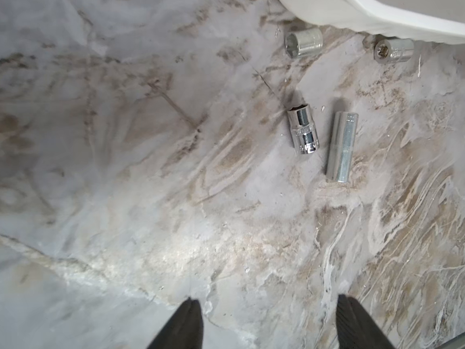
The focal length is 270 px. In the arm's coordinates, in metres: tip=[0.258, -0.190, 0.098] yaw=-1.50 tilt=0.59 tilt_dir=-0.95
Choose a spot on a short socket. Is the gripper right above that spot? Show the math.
Short socket: at (301, 119)
Spot straight below the gripper: (203, 223)
Offset right in the image ≈ 0.062 m
Offset up in the image ≈ 0.058 m
Image right, in the arm's axes = (cos(yaw), sin(yaw)) = (cos(-1.50), sin(-1.50)) = (0.071, -0.997)
Image up, in the arm's axes = (-sin(yaw), cos(yaw)) = (0.997, 0.071)
Move = offset right * image right + offset up * image up = 0.062 * (0.071, -0.997) + 0.058 * (0.997, 0.071) = (0.062, -0.058) m
Target = tip + move = (0.258, -0.190) + (0.062, -0.058) = (0.320, -0.248) m
Length of the move = sqrt(0.062^2 + (-0.058)^2) = 0.085 m
Lined up (within 0.02 m)? 0.085 >= 0.02, so no
